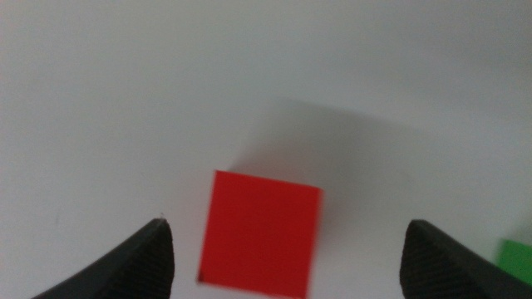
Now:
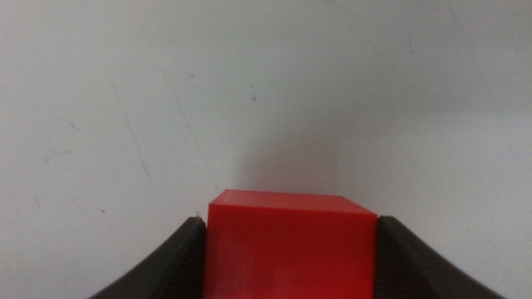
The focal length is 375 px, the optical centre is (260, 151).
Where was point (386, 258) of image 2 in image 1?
on the gripper
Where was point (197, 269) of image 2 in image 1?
on the gripper
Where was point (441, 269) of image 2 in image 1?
on the gripper
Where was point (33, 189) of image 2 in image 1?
out of view
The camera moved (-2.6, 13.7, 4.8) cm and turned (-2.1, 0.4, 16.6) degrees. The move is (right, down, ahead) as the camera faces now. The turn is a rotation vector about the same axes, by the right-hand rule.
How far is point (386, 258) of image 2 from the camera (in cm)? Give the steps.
Same point in image 1: it moves with the camera, so can't triangulate
Depth ≈ 10.5 cm
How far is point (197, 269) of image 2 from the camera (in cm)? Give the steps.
Same point in image 1: it moves with the camera, so can't triangulate
Depth ≈ 10.6 cm
